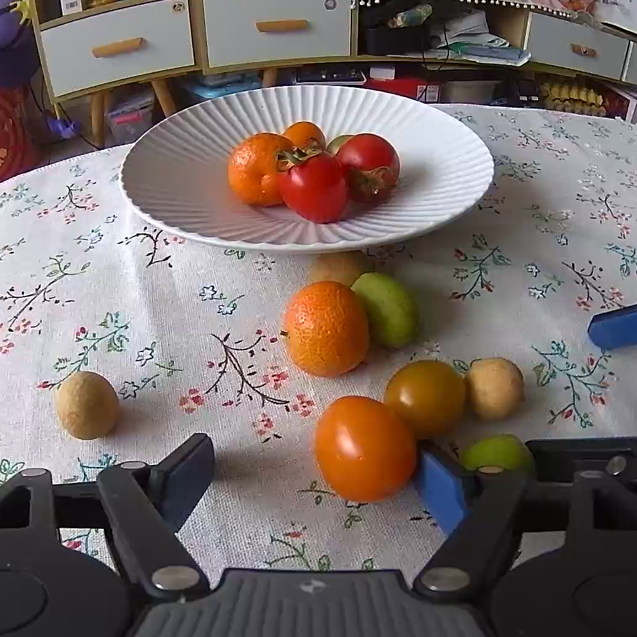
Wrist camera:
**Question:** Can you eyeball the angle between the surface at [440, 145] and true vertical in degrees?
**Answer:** 61 deg

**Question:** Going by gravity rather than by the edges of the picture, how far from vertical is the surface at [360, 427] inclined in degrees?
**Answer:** 81 deg

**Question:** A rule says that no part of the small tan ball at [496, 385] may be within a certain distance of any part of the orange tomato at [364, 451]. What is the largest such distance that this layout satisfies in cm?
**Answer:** 3.4 centimeters

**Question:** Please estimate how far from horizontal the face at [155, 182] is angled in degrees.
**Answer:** 30 deg

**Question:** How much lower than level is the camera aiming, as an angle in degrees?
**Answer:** 46 deg

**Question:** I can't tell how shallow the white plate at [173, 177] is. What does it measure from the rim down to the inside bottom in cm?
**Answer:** 3.3 centimeters

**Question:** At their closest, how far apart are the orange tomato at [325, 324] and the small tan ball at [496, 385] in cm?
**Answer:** 3.9 centimeters

